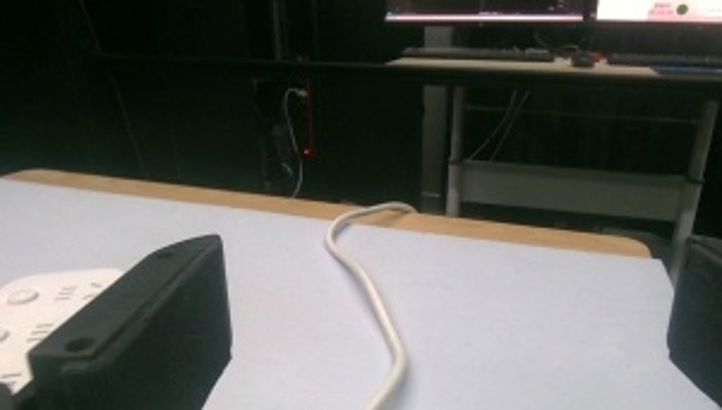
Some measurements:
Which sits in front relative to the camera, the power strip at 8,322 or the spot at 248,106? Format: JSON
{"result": "power strip at 8,322"}
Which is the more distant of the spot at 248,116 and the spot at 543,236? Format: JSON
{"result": "spot at 248,116"}
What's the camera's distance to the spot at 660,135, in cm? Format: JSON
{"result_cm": 194}
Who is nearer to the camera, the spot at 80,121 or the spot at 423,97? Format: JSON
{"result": "spot at 80,121"}
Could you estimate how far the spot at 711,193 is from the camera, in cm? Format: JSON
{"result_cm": 202}
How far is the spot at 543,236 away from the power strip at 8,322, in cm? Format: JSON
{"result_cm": 44}
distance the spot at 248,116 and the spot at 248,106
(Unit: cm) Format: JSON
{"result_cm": 3}
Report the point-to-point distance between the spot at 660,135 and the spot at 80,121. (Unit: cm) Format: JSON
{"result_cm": 199}
